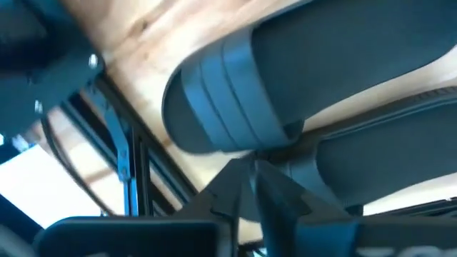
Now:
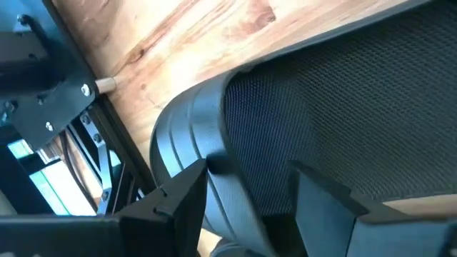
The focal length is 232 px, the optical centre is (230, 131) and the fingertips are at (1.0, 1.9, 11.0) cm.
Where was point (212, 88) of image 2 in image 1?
[237, 39]
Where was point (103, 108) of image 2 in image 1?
[104, 80]
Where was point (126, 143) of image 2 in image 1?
[129, 110]
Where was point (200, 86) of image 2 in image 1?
[221, 43]
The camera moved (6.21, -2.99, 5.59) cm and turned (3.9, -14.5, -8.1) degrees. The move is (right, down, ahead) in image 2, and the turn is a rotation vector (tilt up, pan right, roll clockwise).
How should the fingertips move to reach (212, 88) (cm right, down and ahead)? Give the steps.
In image 1: (237, 39)
Lens distortion: small
Corrected for the turn = (237, 39) rotated by (-3.9, 14.5, 8.1) degrees = (309, 59)
Disparity in x = 309 - 212 = 97 px
Pixels from centre = 309 - 230 = 79 px
Depth = (focal length * move right - pixels from centre * move ahead) / disparity = (232 * 6.21 - 79 * 5.59) / 97 = (1440.72 - 441.61) / 97 = 999.11 / 97 = 10.3 cm
Right of the camera = (x - centre x) * depth / focal length = (212 - 230) * 10.3 / 232 = -0.8 cm
Down from the camera = (y - centre y) * depth / focal length = (88 - 131) * 10.3 / 232 = -1.9 cm
From the fingertips = (right, down, depth) - fingertips = (-0.8, -1.9, 10.3) - (1.0, 1.9, 11.0) = (-1.8, -3.8, -0.7) cm
Would the fingertips close on that exact spot? no
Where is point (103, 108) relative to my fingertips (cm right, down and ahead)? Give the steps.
In image 1: (104, 80)
Lens distortion: small
Corrected for the turn = (104, 80) rotated by (-3.9, 14.5, 8.1) degrees = (179, 89)
Disparity in x = 179 - 103 = 76 px
Pixels from centre = 179 - 230 = -51 px
Depth = (focal length * move right - pixels from centre * move ahead) / disparity = (232 * 6.21 - (-51) * 5.59) / 76 = (1440.72 - (-285.09)) / 76 = 1725.81 / 76 = 22.7 cm
Right of the camera = (x - centre x) * depth / focal length = (103 - 230) * 22.7 / 232 = -12.4 cm
Down from the camera = (y - centre y) * depth / focal length = (108 - 131) * 22.7 / 232 = -2.3 cm
From the fingertips = (right, down, depth) - fingertips = (-12.4, -2.3, 22.7) - (1.0, 1.9, 11.0) = (-13.4, -4.2, 11.7) cm
Would the fingertips close on that exact spot? no
